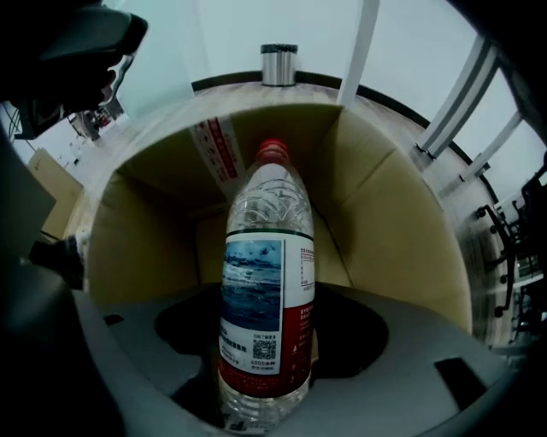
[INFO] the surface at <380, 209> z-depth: 10.8 centimetres.
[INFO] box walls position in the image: <385, 212>
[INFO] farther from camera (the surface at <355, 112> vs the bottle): The surface at <355, 112>.
